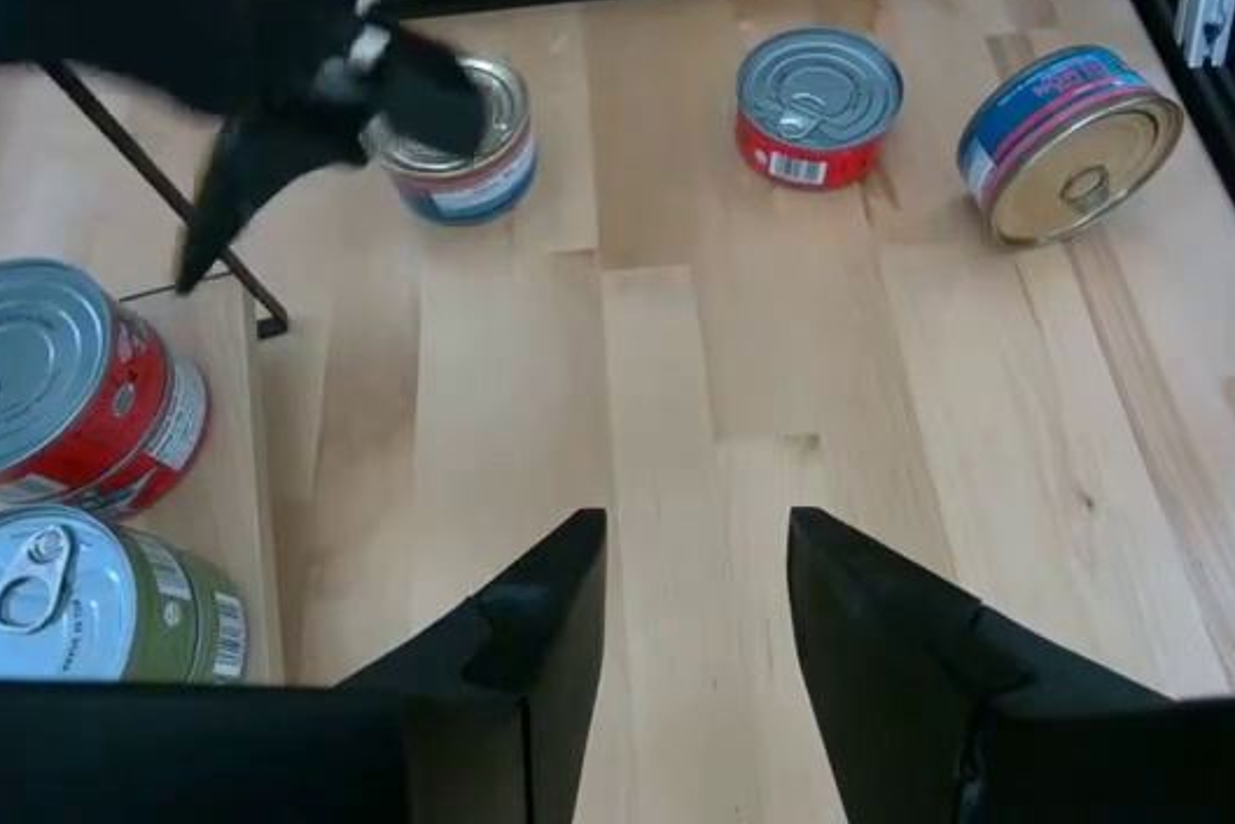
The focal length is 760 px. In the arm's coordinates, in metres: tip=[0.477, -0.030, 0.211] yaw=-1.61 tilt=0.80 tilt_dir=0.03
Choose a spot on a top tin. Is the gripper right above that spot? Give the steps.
Top tin: at (818, 78)
Going straight down, the gripper lands at: (696, 692)
Gap right in the picture ≈ 0.075 m
Gap up in the picture ≈ 0.298 m
Picture right, in the arm's axes = (cos(yaw), sin(yaw)) = (cos(-1.61), sin(-1.61)) = (-0.039, -0.999)
Picture up, in the arm's axes = (-sin(yaw), cos(yaw)) = (0.999, -0.039)
Move = gap right × picture right + gap up × picture up = 0.075 × (-0.039, -0.999) + 0.298 × (0.999, -0.039) = (0.295, -0.087) m
Goal = tip + move = (0.477, -0.030) + (0.295, -0.087) = (0.772, -0.117) m
Length of the move = √(0.295² + (-0.087)²) = 0.308 m
Lined up (within 0.02 m)? 0.308 ≥ 0.02, so no
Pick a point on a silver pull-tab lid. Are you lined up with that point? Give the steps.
Silver pull-tab lid: at (33, 575)
Going straight down, the gripper lands at: (696, 692)
Gap right in the picture ≈ -0.202 m
Gap up in the picture ≈ 0.024 m
Picture right, in the arm's axes = (cos(yaw), sin(yaw)) = (cos(-1.61), sin(-1.61)) = (-0.039, -0.999)
Picture up, in the arm's axes = (-sin(yaw), cos(yaw)) = (0.999, -0.039)
Move = gap right × picture right + gap up × picture up = -0.202 × (-0.039, -0.999) + 0.024 × (0.999, -0.039) = (0.032, 0.201) m
Goal = tip + move = (0.477, -0.030) + (0.032, 0.201) = (0.509, 0.171) m
Length of the move = √(0.032² + 0.201²) = 0.204 m
Lined up (within 0.02 m)? 0.204 ≥ 0.02, so no
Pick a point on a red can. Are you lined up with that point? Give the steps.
Red can: at (45, 404)
Going straight down, the gripper lands at: (696, 692)
Gap right in the picture ≈ -0.218 m
Gap up in the picture ≈ 0.083 m
Picture right, in the arm's axes = (cos(yaw), sin(yaw)) = (cos(-1.61), sin(-1.61)) = (-0.039, -0.999)
Picture up, in the arm's axes = (-sin(yaw), cos(yaw)) = (0.999, -0.039)
Move = gap right × picture right + gap up × picture up = -0.218 × (-0.039, -0.999) + 0.083 × (0.999, -0.039) = (0.091, 0.215) m
Goal = tip + move = (0.477, -0.030) + (0.091, 0.215) = (0.568, 0.185) m
Length of the move = √(0.091² + 0.215²) = 0.233 m
Lined up (within 0.02 m)? 0.233 ≥ 0.02, so no
